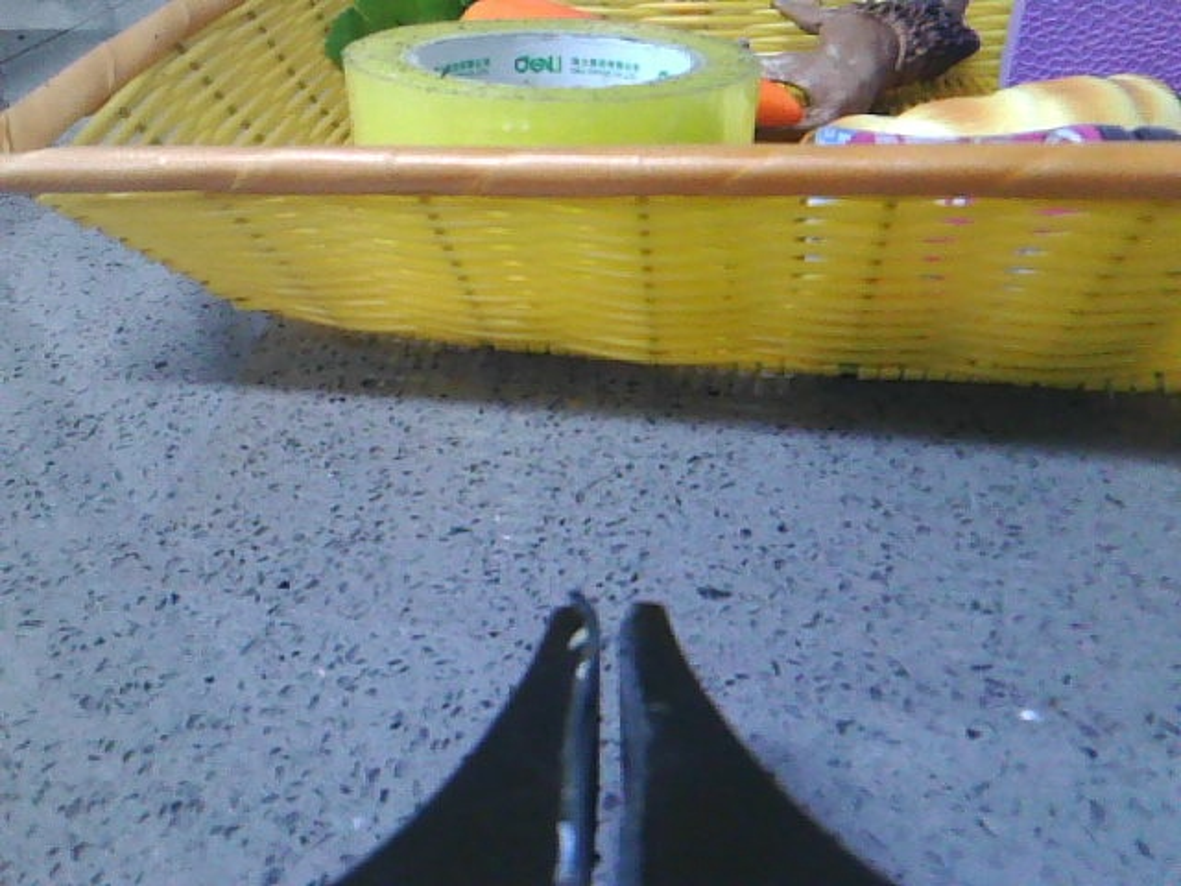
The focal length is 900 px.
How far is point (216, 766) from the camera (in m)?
0.15
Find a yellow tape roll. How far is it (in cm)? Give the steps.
Location: (633, 91)
Opposite edges: (347, 83), (757, 83)
Size in pixels = 757 - 347 = 410 px
Real size: about 10.3 cm
Distance from the camera = focal length * real size / size in pixels = 900 * 10.3 / 410 = 22.6 cm
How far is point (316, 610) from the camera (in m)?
0.18
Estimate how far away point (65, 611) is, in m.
0.18
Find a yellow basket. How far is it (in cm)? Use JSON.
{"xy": [982, 263], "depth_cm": 17.2}
